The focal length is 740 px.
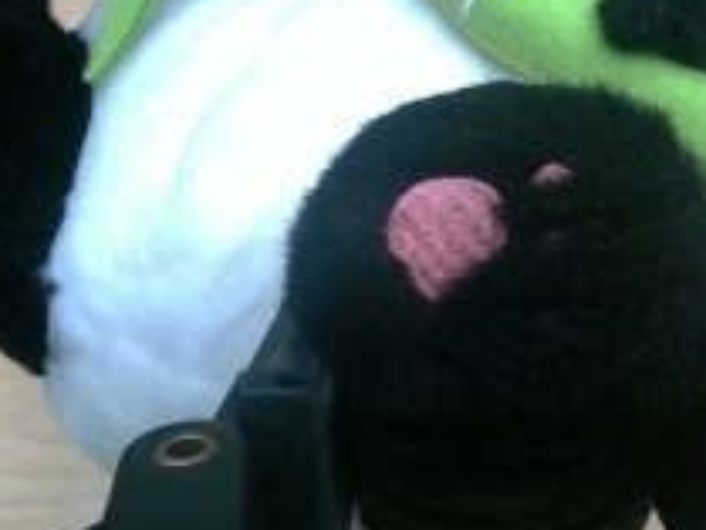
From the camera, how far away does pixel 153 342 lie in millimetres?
117

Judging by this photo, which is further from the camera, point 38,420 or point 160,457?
point 38,420

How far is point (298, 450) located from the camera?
0.247ft

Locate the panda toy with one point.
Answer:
(271, 217)

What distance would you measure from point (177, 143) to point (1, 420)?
0.12 metres

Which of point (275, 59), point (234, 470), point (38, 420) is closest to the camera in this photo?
point (234, 470)

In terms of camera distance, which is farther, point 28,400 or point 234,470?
point 28,400

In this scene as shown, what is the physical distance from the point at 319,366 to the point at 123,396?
5.3 cm

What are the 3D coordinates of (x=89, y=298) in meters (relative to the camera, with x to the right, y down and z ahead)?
(-0.044, 0.006, 0.128)

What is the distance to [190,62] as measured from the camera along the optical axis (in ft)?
0.43

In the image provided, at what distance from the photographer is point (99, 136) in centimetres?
13.3

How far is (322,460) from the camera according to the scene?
2.97 inches

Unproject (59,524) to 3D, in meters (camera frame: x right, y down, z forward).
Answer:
(-0.073, 0.065, 0.187)

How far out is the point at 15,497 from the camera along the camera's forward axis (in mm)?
193

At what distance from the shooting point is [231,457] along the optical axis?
2.75 inches

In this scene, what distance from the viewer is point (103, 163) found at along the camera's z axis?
131mm

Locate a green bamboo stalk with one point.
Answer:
(559, 1)

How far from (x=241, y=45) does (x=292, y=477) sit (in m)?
0.08
